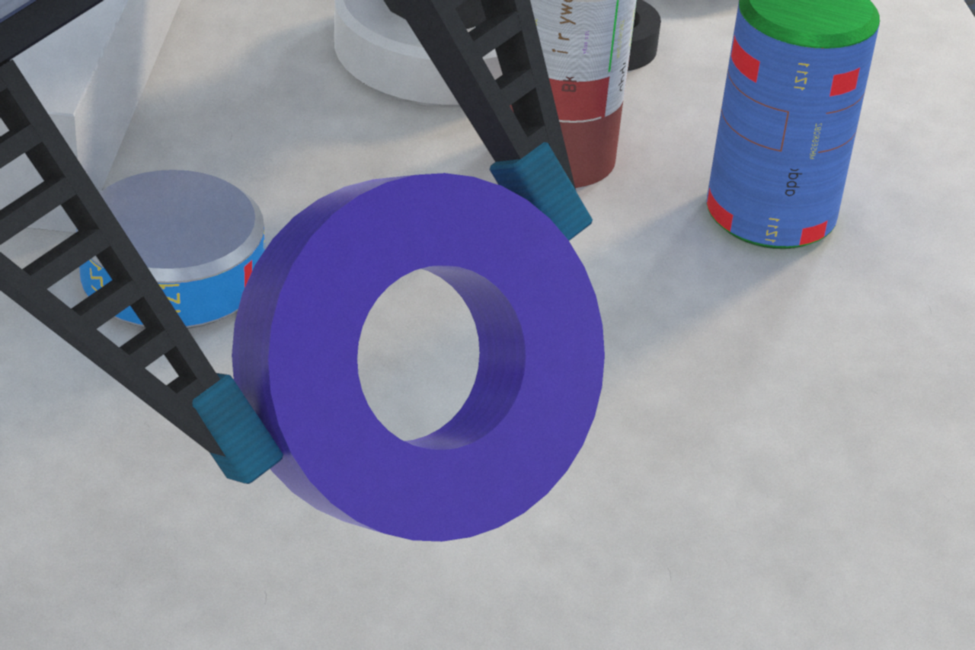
From the camera's point of view, which is nearer: the can at (790, 118) or the point at (955, 133)? -> The can at (790, 118).
From the camera's point of view, which is nearer: the point at (573, 175) or the point at (968, 476)? -> The point at (968, 476).
From the camera's point of view, which is nearer: the point at (579, 186) or the point at (39, 440)? -> The point at (39, 440).
From the camera's point of view, which is nearer: the point at (132, 564) or the point at (909, 288)? -> The point at (132, 564).
how far between the point at (968, 476) and the can at (790, 118)
Report lengths in millimetres. Roughly is fine. -> 188 millimeters.
